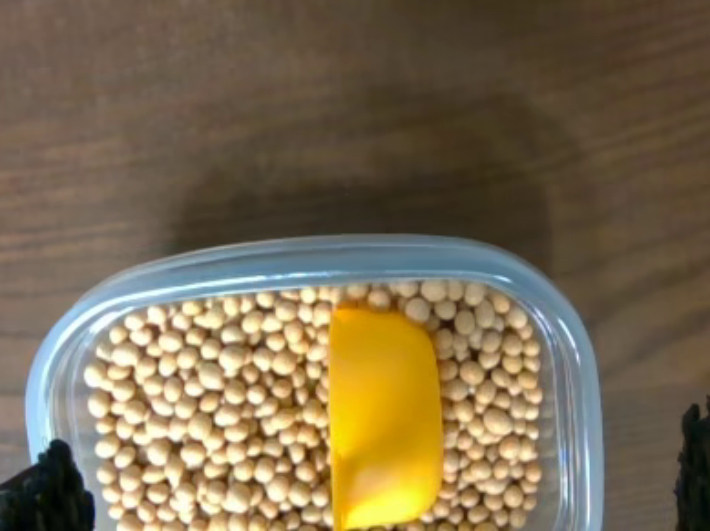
Fingertips to the scoop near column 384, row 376: how far? Tell me briefly. 7.2 cm from the fingertips.
